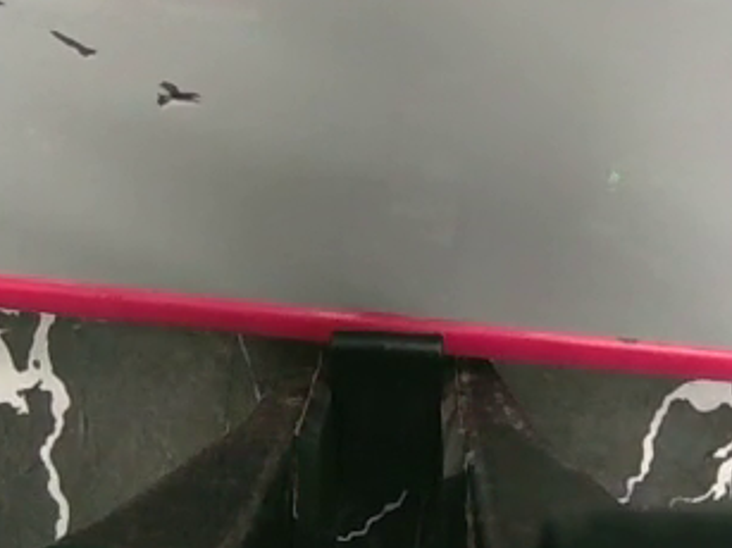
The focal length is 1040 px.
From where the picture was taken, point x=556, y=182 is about 15 centimeters away.
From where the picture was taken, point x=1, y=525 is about 16 centimeters away.
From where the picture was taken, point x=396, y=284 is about 15 centimeters away.
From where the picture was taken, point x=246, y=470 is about 10 centimeters away.
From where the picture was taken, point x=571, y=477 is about 10 centimeters away.
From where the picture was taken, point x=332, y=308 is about 15 centimeters away.
